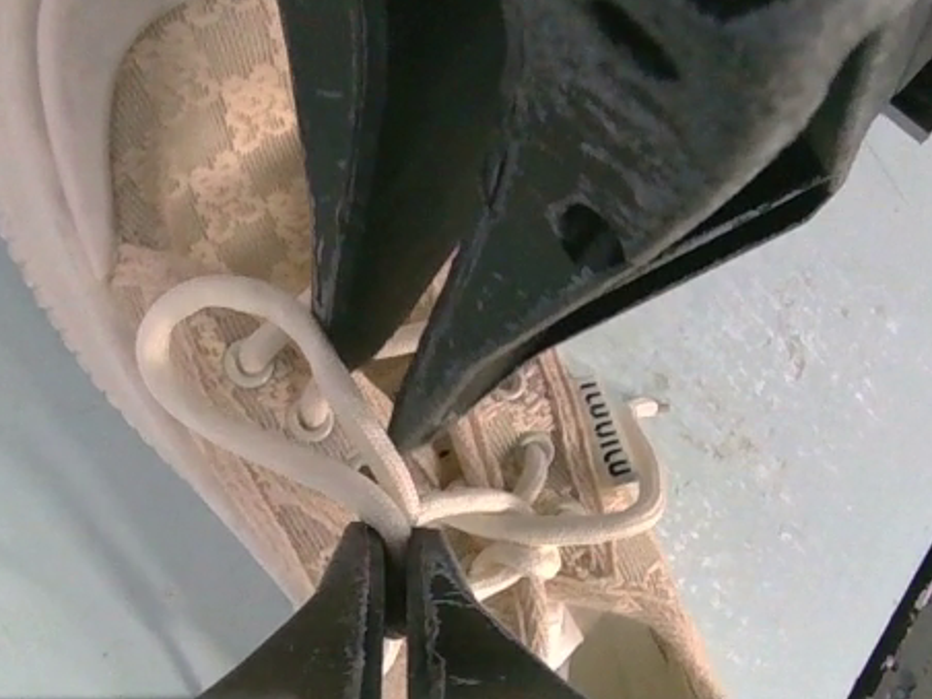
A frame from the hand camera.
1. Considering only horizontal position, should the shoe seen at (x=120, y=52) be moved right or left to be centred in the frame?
right
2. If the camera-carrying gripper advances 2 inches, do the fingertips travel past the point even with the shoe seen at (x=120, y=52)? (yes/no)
No.
